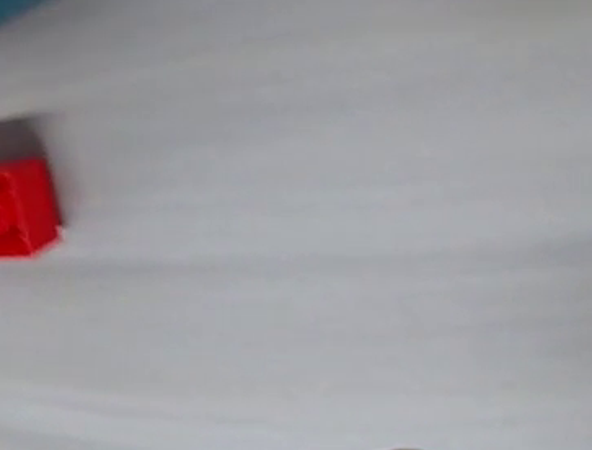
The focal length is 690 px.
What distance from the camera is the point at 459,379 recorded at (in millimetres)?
217

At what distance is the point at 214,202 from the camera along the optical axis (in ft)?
0.721

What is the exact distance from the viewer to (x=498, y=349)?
210mm

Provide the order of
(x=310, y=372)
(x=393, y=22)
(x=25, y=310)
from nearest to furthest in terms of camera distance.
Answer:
1. (x=393, y=22)
2. (x=310, y=372)
3. (x=25, y=310)

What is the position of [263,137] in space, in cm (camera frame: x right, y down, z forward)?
(-1.0, -2.6, 20.8)

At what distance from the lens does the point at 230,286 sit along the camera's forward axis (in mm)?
228

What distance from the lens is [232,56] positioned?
0.662 feet

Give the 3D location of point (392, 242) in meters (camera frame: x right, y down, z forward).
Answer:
(0.029, 0.005, 0.208)

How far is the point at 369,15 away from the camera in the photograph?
0.187 metres

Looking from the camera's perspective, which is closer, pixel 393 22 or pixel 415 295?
pixel 393 22

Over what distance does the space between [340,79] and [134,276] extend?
0.330 feet

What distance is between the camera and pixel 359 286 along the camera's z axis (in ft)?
0.708

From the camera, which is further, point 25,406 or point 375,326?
point 25,406

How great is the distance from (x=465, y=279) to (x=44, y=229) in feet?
0.462

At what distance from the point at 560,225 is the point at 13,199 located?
175 millimetres

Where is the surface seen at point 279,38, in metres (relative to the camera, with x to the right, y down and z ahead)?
(-0.004, -0.054, 0.196)

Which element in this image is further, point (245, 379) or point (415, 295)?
point (245, 379)

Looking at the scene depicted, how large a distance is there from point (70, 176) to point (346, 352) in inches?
4.42

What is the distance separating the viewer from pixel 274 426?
0.798 feet

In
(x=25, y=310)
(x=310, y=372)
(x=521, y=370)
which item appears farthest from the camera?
(x=25, y=310)

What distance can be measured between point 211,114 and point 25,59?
0.072 m

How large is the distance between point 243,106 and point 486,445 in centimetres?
14.1

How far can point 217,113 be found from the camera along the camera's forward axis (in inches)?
8.24
